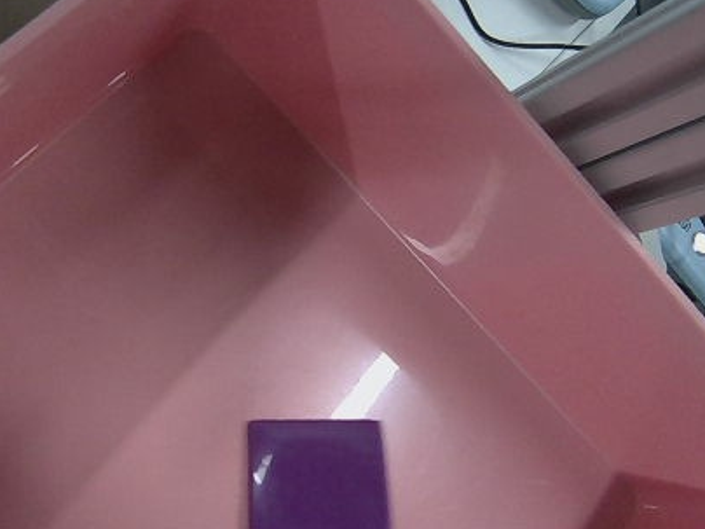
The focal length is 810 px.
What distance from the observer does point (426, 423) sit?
349 millimetres

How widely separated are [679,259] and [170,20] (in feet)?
1.300

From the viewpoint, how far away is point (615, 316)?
0.313 m

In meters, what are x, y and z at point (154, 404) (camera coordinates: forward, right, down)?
(0.297, -0.074, 0.052)

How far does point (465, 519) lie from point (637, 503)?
96 mm

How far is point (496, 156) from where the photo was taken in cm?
28.9

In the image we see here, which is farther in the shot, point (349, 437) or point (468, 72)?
point (468, 72)

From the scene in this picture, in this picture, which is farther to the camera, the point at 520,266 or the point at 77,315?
the point at 520,266

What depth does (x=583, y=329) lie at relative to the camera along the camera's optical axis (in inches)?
12.96

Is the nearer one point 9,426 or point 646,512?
point 9,426

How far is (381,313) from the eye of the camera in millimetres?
349

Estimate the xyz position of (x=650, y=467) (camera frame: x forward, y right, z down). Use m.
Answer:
(0.372, 0.133, 0.091)

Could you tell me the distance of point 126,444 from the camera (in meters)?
0.290

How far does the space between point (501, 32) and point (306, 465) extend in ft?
1.561

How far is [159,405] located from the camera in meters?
0.298

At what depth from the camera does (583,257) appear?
0.299 meters

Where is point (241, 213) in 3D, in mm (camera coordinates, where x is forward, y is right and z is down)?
(327, -45, -21)

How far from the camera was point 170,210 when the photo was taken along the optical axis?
0.314 meters

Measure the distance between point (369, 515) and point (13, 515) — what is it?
175mm

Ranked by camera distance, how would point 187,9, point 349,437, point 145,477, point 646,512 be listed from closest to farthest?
point 349,437
point 145,477
point 187,9
point 646,512

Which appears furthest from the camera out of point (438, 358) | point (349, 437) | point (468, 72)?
point (438, 358)

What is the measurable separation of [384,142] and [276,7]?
6.5 cm
